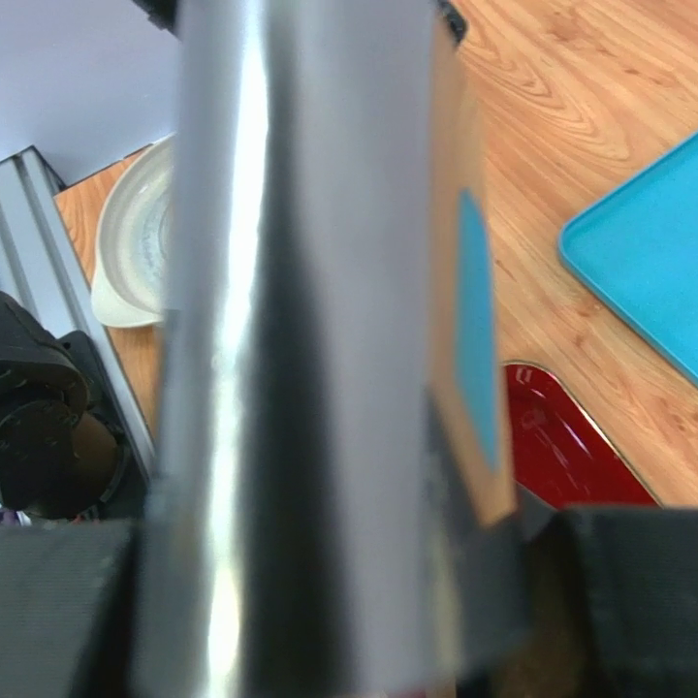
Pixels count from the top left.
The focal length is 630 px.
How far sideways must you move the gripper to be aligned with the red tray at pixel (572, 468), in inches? My estimate is 4.3 in right.
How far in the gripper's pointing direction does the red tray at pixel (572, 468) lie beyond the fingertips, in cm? The red tray at pixel (572, 468) is 8.6 cm ahead.
